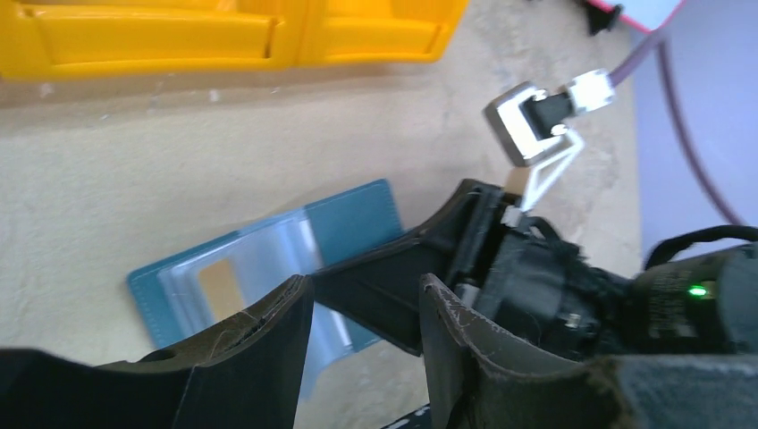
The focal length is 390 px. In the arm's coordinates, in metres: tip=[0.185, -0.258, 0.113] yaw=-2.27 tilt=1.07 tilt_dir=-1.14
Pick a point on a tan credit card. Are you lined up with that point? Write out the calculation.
Tan credit card: pixel (216, 279)
Where the gripper would land, going straight down: (264, 271)
Error right in the picture ≈ -0.027 m
Error up in the picture ≈ -0.004 m
Picture right, in the arm's axes = (cos(yaw), sin(yaw)) = (cos(-2.27), sin(-2.27)) = (-0.644, -0.765)
Picture up, in the arm's axes = (-sin(yaw), cos(yaw)) = (0.765, -0.644)
Move = error right × picture right + error up × picture up = -0.027 × (-0.644, -0.765) + (-0.004) × (0.765, -0.644) = (0.014, 0.023) m
Goal = tip + move = (0.185, -0.258) + (0.014, 0.023) = (0.199, -0.235) m
Distance to move = √(0.014² + 0.023²) = 0.027 m
Lined up (within 0.02 m)? 0.027 ≥ 0.02, so no
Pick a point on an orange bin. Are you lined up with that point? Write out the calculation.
Orange bin: pixel (70, 39)
Where the gripper would land, going straight down: (264, 271)
Error right in the picture ≈ -0.095 m
Error up in the picture ≈ 0.090 m
Picture right, in the arm's axes = (cos(yaw), sin(yaw)) = (cos(-2.27), sin(-2.27)) = (-0.644, -0.765)
Picture up, in the arm's axes = (-sin(yaw), cos(yaw)) = (0.765, -0.644)
Move = error right × picture right + error up × picture up = -0.095 × (-0.644, -0.765) + 0.090 × (0.765, -0.644) = (0.130, 0.015) m
Goal = tip + move = (0.185, -0.258) + (0.130, 0.015) = (0.315, -0.243) m
Distance to move = √(0.130² + 0.015²) = 0.131 m
Lined up (within 0.02 m)? 0.131 ≥ 0.02, so no
